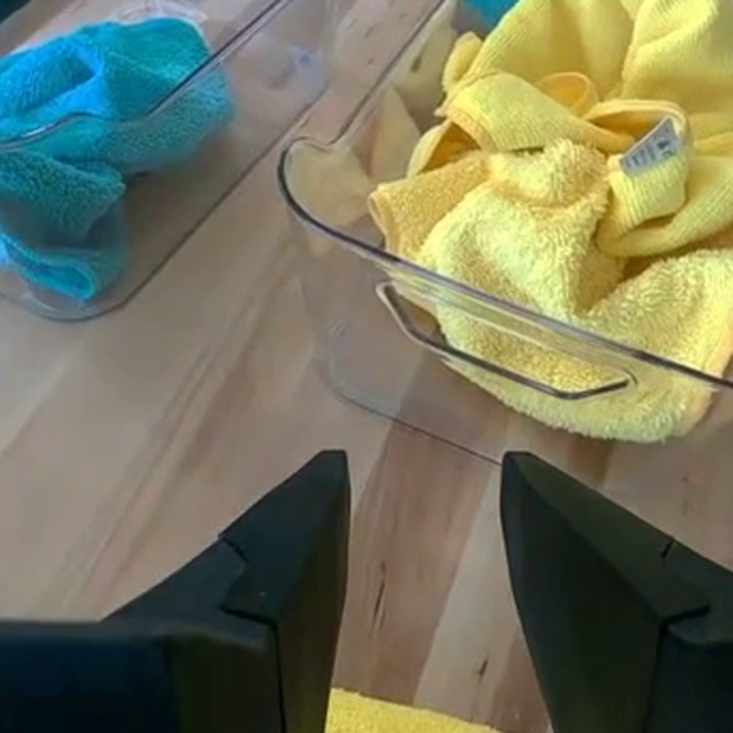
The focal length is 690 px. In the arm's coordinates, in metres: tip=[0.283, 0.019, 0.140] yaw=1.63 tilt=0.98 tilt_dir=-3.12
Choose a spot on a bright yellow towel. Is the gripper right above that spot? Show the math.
Bright yellow towel: pixel (368, 714)
Spot straight below the gripper: (378, 686)
Offset right in the image: about -0.006 m
Offset up in the image: about -0.015 m
Image right, in the arm's axes = (cos(yaw), sin(yaw)) = (cos(1.63), sin(1.63)) = (-0.059, 0.998)
Image up, in the arm's axes = (-sin(yaw), cos(yaw)) = (-0.998, -0.059)
Move = offset right * image right + offset up * image up = -0.006 * (-0.059, 0.998) + (-0.015) * (-0.998, -0.059) = (0.015, -0.005) m
Goal = tip + move = (0.283, 0.019) + (0.015, -0.005) = (0.298, 0.014) m
Length of the move = sqrt(0.015^2 + (-0.005)^2) = 0.016 m
Lined up (within 0.02 m)? 0.016 < 0.02, so yes
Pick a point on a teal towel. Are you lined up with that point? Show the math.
Teal towel: pixel (73, 90)
Spot straight below the gripper: (378, 686)
Offset right in the image: about -0.128 m
Offset up in the image: about 0.206 m
Image right, in the arm's axes = (cos(yaw), sin(yaw)) = (cos(1.63), sin(1.63)) = (-0.059, 0.998)
Image up, in the arm's axes = (-sin(yaw), cos(yaw)) = (-0.998, -0.059)
Move = offset right * image right + offset up * image up = -0.128 * (-0.059, 0.998) + 0.206 * (-0.998, -0.059) = (-0.198, -0.140) m
Goal = tip + move = (0.283, 0.019) + (-0.198, -0.140) = (0.085, -0.121) m
Length of the move = sqrt((-0.198)^2 + (-0.140)^2) = 0.242 m
Lined up (within 0.02 m)? 0.242 >= 0.02, so no
